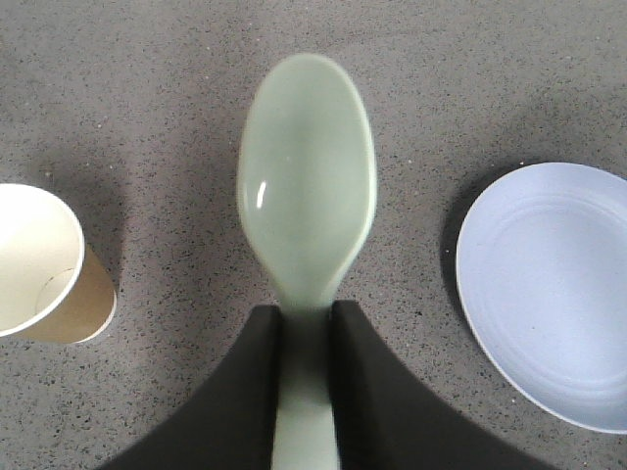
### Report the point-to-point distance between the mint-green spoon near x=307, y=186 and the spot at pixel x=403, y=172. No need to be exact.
Around 341 mm.

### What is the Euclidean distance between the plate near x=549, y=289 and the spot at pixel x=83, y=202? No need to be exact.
Around 400 mm.

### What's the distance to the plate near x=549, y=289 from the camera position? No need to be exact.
Around 408 mm.

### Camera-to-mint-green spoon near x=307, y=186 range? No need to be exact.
Around 124 mm.

